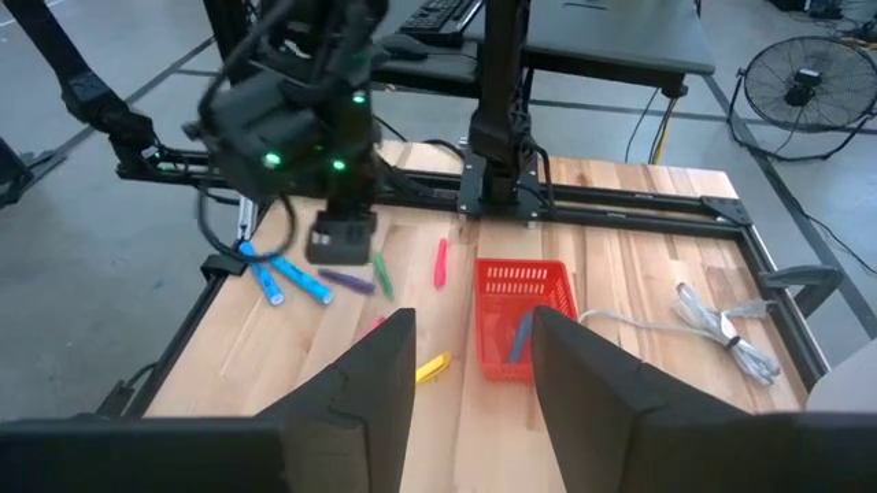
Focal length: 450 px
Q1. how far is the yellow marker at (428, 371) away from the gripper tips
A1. 41.4 cm.

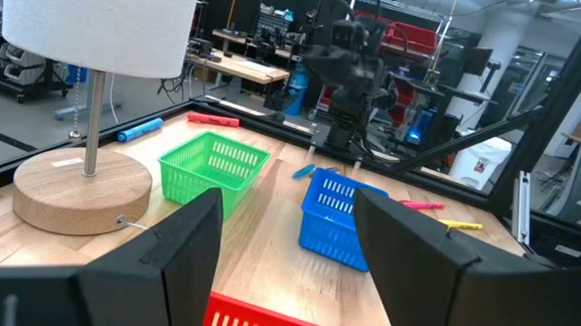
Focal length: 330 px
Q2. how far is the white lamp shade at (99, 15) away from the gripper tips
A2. 24.2 cm.

